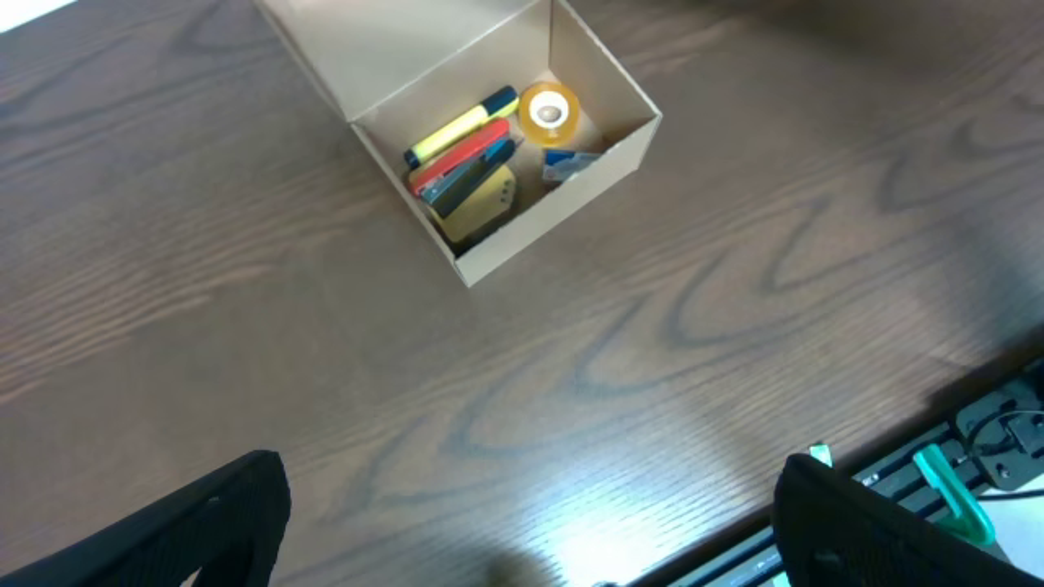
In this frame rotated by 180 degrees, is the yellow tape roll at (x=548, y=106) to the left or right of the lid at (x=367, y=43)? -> Left.
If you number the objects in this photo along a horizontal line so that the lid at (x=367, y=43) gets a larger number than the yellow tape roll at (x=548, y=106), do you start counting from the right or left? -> Right.
